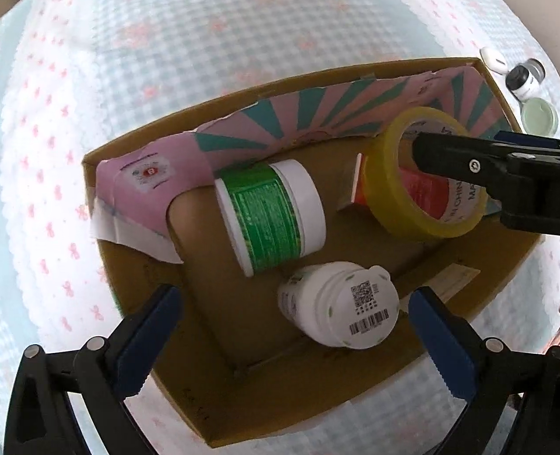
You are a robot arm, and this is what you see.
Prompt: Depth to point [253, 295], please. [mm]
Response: 218 mm

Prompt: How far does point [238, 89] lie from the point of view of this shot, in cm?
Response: 23.7 cm

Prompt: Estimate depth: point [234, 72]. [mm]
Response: 238 mm

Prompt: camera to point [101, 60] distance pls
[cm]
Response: 22.0 cm

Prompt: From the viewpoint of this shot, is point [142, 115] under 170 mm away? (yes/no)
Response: no

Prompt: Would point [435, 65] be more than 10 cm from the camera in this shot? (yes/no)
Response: yes

